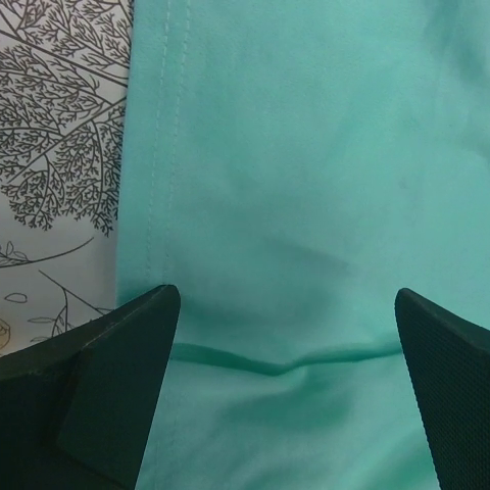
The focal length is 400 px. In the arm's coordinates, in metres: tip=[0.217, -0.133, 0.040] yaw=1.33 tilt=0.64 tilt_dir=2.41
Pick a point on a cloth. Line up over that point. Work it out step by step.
Cloth: pixel (330, 155)
Spot straight below the gripper: (266, 275)
Offset right in the image ≈ 0.027 m
Offset up in the image ≈ 0.049 m
Image right, in the arm's axes = (cos(yaw), sin(yaw)) = (cos(1.33), sin(1.33)) = (0.238, 0.971)
Image up, in the arm's axes = (-sin(yaw), cos(yaw)) = (-0.971, 0.238)
Move = offset right · image right + offset up · image up = 0.027 · (0.238, 0.971) + 0.049 · (-0.971, 0.238) = (-0.041, 0.038) m
Goal = tip + move = (0.217, -0.133) + (-0.041, 0.038) = (0.176, -0.095) m
Distance to move = √((-0.041)² + 0.038²) = 0.056 m
Lined up before moving (within 0.02 m)? 0.056 ≥ 0.02, so no
